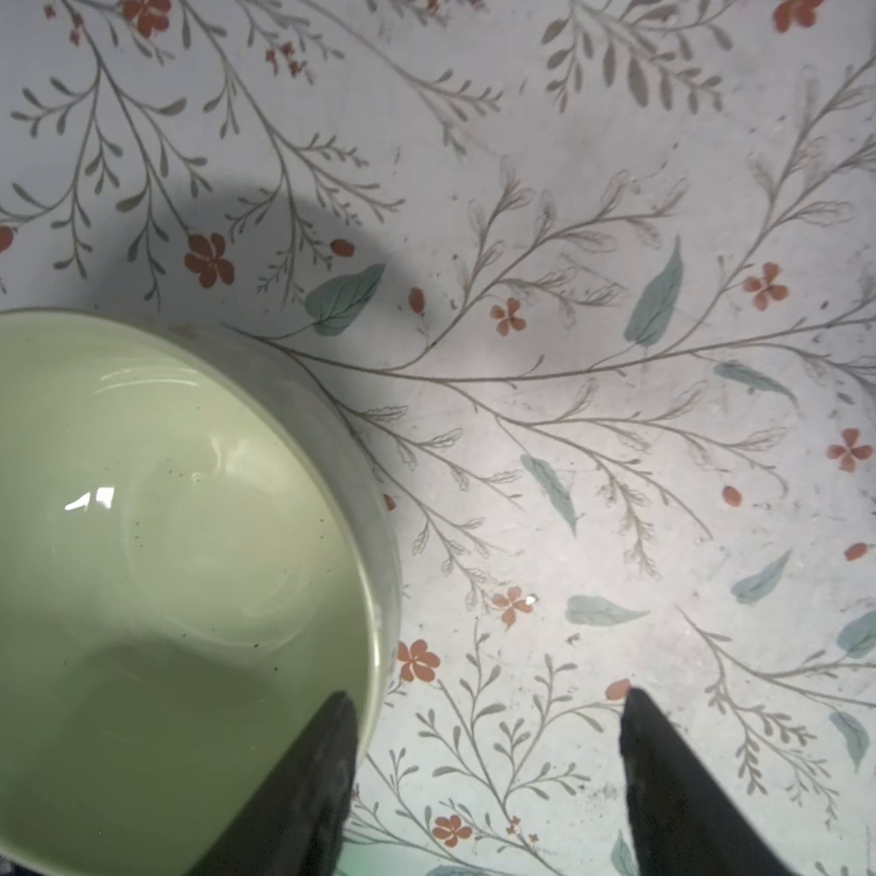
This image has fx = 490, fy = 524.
Q1. If I wanted my jaws lined up with the pale-green bowl at (100, 561), how far would I slide sideways in metres?
A1. Left: 0.143 m.

Q2. Ignoring left-right and up-down, how far ahead of the fingers along the approach axis is the pale-green bowl at (100, 561) in metres?
A2. 0.087 m.

